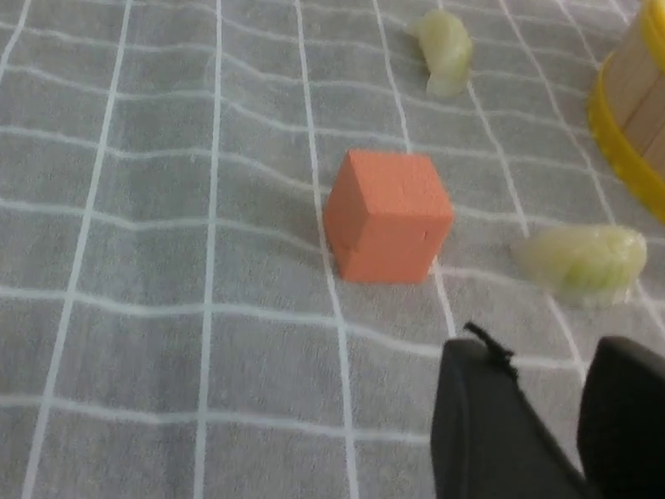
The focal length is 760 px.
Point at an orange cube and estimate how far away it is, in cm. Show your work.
Position in the image: (388, 215)
Opposite edges: (323, 213), (452, 224)
Span in pixels = √((452 − 323)² + (224 − 213)²) = 129 px
Real span ≈ 5.1 cm
Depth = focal length × real span ÷ span in pixels = 760 × 5.1 ÷ 129 = 30.0 cm
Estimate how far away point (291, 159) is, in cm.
34.1
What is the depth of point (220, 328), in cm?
26.2
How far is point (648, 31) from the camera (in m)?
0.385
